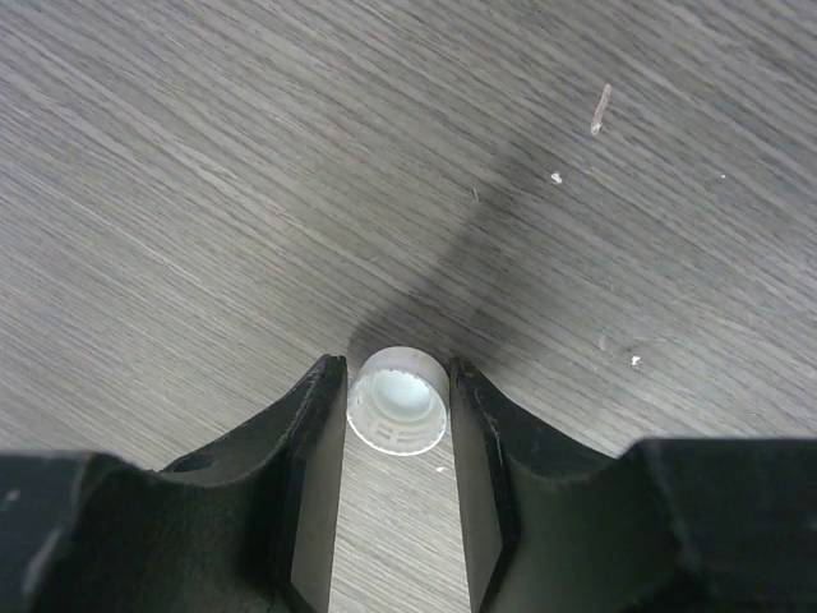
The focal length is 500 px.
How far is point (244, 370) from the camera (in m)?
0.171
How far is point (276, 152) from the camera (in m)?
0.136
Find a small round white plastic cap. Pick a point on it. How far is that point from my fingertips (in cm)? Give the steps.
Where the fingertips would meet: at (398, 370), depth ~ 14.9 cm
Small round white plastic cap: at (398, 395), depth ~ 15.1 cm
Ahead = object depth - fingertip depth = 15.1 - 14.9 = 0.2 cm
Right of the fingertips ~ 0.0 cm
Down from the fingertips ~ 0.8 cm
Straight-line distance = sqrt(ahead**2 + right**2 + down**2) = sqrt(0.2**2 + 0.0**2 + 0.8**2) = 0.8 cm
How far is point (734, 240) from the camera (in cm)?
12.1
